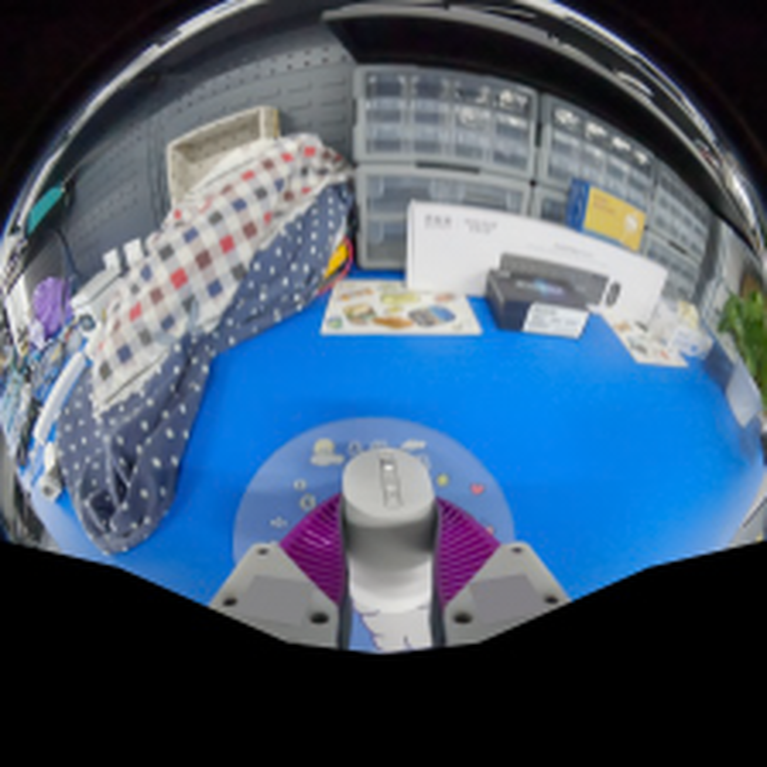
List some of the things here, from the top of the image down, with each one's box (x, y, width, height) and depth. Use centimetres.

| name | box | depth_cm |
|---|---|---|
| checkered cloth | [92, 134, 261, 284] | 27.6 |
| clear plastic drawer cabinet | [356, 164, 175, 107] | 39.8 |
| white cardboard box | [407, 202, 261, 120] | 39.6 |
| black box | [486, 271, 103, 68] | 35.2 |
| food picture card | [322, 281, 161, 55] | 42.2 |

